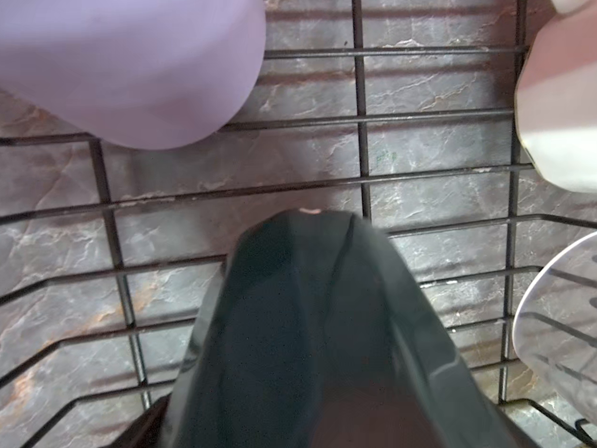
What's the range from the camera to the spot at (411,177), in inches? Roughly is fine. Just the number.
7
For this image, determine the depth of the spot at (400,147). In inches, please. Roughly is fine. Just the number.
7
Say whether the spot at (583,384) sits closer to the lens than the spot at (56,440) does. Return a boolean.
true
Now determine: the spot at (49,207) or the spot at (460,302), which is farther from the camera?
spot at (460,302)
